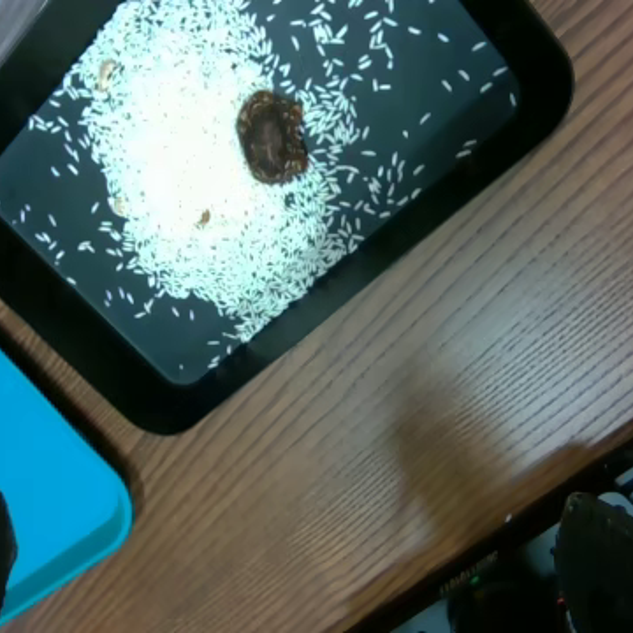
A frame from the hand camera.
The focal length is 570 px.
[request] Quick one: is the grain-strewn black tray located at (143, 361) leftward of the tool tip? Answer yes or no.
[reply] Yes.
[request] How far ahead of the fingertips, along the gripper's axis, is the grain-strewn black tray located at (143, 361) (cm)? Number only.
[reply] 22.7
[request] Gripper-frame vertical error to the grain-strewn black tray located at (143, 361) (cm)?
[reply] down 9.7
